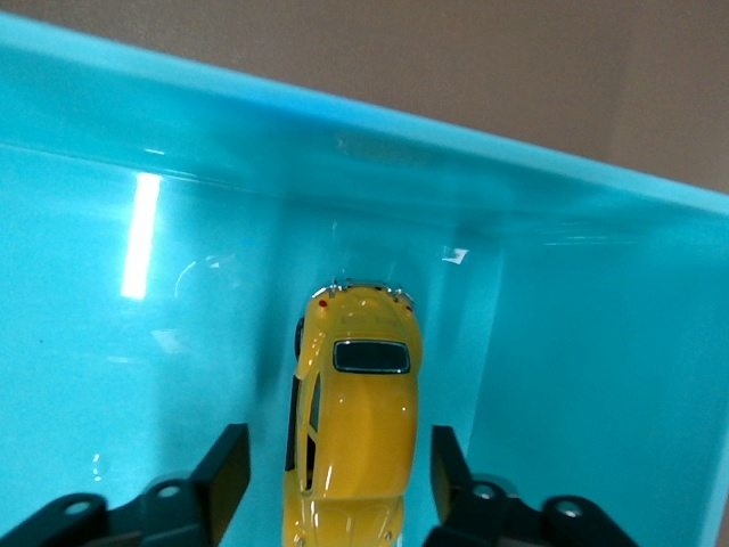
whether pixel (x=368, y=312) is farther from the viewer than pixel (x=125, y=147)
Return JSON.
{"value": true}
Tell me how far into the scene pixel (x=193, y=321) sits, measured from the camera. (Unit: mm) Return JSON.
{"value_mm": 167}
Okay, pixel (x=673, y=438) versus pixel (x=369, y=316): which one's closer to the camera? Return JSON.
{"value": "pixel (x=673, y=438)"}
